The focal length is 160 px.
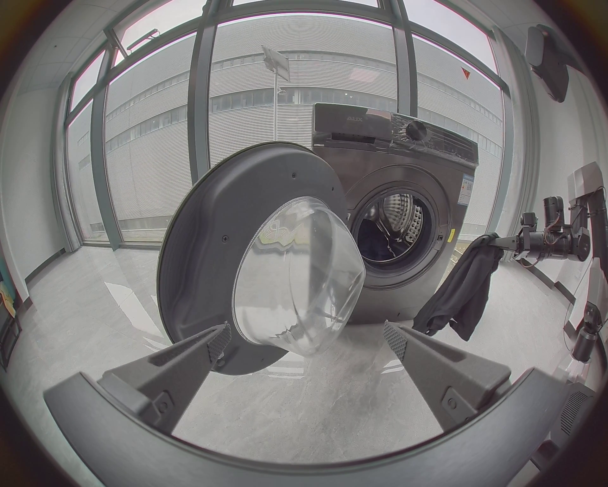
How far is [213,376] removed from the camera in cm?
46.2

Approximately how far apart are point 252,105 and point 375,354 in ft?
5.284

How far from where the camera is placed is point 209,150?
1.043 meters

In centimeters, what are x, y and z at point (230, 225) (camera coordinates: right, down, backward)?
(-7.8, -1.9, -16.6)

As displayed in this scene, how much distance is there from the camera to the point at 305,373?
1.683 ft

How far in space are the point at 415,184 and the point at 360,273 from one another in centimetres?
34.5

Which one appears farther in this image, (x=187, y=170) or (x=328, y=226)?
(x=187, y=170)

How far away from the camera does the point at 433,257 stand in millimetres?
541

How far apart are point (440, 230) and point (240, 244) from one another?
2.153 feet

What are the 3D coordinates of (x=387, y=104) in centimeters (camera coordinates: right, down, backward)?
(59.3, -98.3, -86.1)

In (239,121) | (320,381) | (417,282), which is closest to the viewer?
(320,381)

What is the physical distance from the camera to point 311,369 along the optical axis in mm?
527

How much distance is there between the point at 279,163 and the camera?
0.195 metres

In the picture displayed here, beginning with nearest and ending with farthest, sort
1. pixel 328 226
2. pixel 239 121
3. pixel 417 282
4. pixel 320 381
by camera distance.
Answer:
pixel 328 226 → pixel 320 381 → pixel 417 282 → pixel 239 121

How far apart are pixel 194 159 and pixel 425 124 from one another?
1.282 m

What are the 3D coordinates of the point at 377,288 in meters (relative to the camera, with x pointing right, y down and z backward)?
(0.289, 0.179, -0.602)

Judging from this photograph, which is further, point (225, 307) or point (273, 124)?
point (273, 124)

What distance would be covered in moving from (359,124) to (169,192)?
1458 mm

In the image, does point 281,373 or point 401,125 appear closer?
point 401,125

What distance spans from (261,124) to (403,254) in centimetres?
118.1

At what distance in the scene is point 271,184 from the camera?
0.640 feet

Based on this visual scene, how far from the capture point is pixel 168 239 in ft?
0.431

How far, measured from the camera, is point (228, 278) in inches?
7.15
